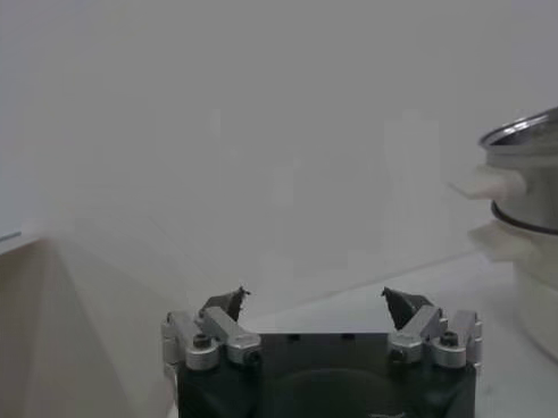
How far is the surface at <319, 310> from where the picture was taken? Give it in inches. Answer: 25.0 in
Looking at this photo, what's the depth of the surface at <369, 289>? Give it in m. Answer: 0.652 m
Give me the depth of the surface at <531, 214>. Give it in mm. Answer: 312 mm
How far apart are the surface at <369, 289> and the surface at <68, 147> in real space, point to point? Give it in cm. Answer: 57.8 cm
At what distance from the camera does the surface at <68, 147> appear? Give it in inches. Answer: 25.8 in
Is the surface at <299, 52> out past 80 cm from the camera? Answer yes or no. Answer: No
